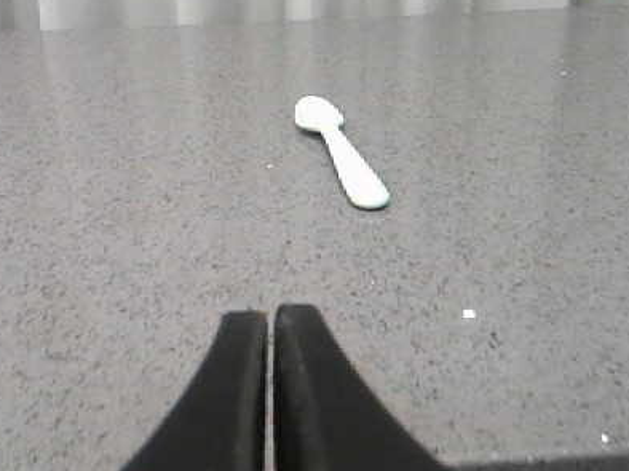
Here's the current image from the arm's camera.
Left or right: which way must the jaws travel to line up with the spoon @ [316, 115]?
A) right
B) left
Answer: A) right
In gripper-forward terms, how far away is the spoon @ [316, 115] from the tips?
A) 661mm
B) 253mm
C) 157mm
D) 409mm
Answer: D) 409mm
